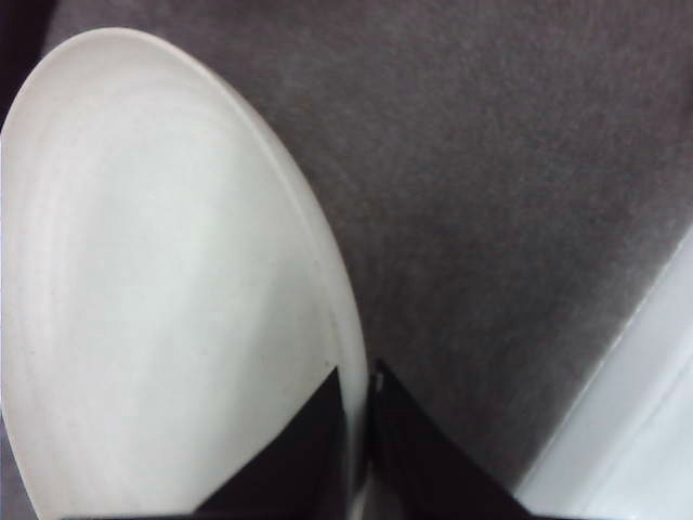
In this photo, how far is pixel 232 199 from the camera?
14.9 cm

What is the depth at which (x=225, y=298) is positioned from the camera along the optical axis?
0.513ft

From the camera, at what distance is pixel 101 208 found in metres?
0.192

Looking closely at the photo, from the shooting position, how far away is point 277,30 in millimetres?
197

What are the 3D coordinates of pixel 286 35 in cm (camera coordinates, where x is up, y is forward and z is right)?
(8.8, 19.5, -2.9)

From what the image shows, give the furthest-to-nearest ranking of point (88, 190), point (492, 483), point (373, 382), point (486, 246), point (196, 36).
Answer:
point (196, 36) → point (88, 190) → point (486, 246) → point (373, 382) → point (492, 483)

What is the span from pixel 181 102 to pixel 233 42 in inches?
2.61

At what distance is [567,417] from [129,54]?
181 millimetres

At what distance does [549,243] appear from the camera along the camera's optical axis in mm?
158

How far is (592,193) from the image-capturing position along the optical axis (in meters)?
0.152

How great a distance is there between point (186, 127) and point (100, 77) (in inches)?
1.58

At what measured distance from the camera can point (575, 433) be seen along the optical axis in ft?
0.516

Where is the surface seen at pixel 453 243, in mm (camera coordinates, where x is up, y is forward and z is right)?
(6, 171, 32)

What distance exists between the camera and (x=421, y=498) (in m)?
0.070

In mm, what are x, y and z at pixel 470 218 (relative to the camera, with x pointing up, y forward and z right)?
(14, 168, 38)

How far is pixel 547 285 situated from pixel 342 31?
118mm

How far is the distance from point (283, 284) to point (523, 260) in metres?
0.078

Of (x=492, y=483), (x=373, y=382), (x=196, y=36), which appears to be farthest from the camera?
(x=196, y=36)

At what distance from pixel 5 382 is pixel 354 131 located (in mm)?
193

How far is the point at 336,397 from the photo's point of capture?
0.103m

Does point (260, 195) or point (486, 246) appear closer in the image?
point (260, 195)

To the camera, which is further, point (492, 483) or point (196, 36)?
point (196, 36)

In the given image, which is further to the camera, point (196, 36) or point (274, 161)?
point (196, 36)
